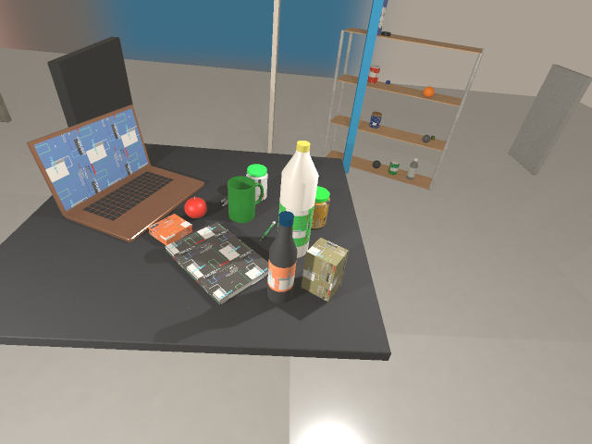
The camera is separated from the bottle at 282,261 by 0.708 m.
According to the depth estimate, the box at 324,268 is 0.757 m from the camera.
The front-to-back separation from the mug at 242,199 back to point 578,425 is 0.289 m.
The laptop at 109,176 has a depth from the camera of 1.068 m.
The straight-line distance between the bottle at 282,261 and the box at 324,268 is 0.106 m.
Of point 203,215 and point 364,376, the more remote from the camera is point 364,376.
